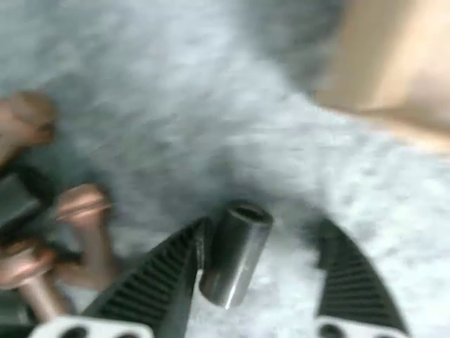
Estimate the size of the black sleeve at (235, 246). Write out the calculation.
Actual size ≈ 3.8 cm
Edge pixels: (213, 303), (252, 204)
Apparent size = √((252 - 213)² + (303 - 204)²) = 106 px
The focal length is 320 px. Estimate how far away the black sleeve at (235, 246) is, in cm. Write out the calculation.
Depth = focal length × actual size / apparent size = 320 × 3.8 / 106 = 11.5 cm
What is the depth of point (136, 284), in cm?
8.7
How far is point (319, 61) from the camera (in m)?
0.102
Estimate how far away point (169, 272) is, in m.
0.095
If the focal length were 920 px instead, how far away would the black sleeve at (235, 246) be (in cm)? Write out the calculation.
Depth = focal length × actual size / apparent size = 920 × 3.8 / 106 = 33.0 cm
